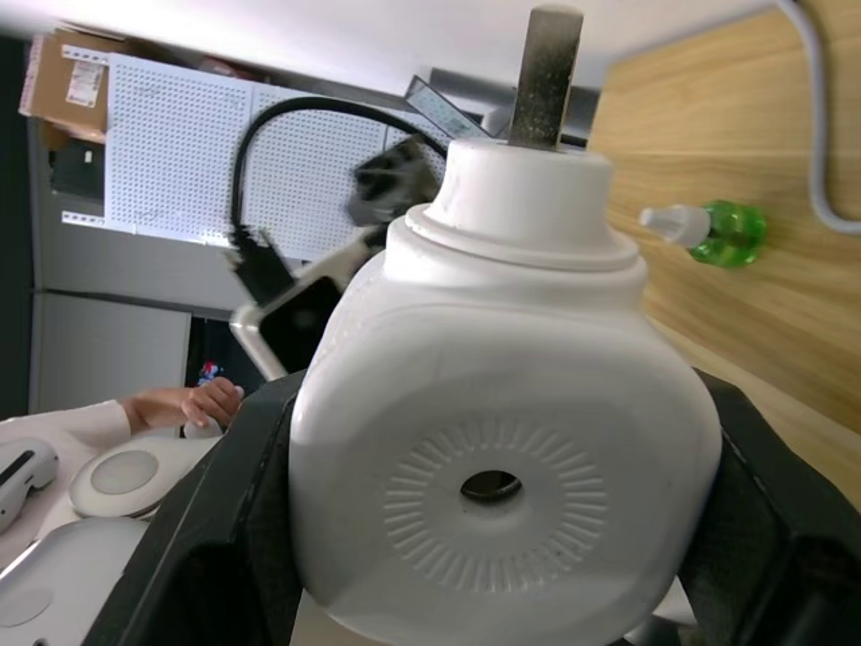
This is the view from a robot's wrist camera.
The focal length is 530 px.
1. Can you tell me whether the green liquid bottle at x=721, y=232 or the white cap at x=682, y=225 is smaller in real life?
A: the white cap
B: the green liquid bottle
A
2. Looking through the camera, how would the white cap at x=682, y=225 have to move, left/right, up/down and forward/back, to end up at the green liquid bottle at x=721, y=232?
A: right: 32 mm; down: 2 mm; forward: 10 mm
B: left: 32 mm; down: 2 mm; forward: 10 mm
A
